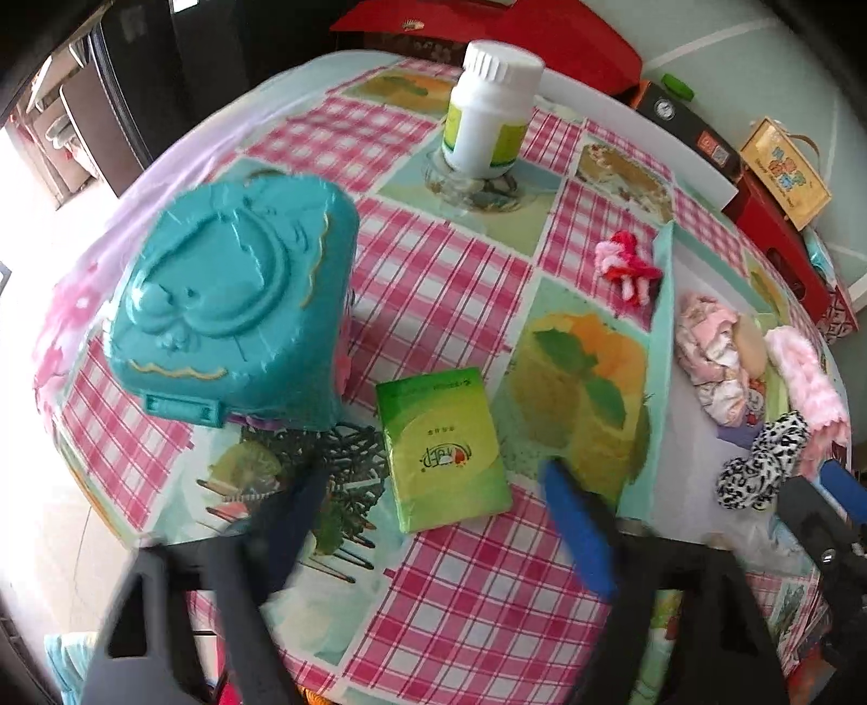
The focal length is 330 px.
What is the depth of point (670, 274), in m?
0.170
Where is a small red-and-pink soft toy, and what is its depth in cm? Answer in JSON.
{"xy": [618, 263], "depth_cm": 18.0}
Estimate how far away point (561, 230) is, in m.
0.209
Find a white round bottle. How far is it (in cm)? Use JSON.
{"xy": [498, 108], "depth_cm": 15.8}
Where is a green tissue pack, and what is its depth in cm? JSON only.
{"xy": [438, 424], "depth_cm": 13.4}
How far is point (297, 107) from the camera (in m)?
0.230
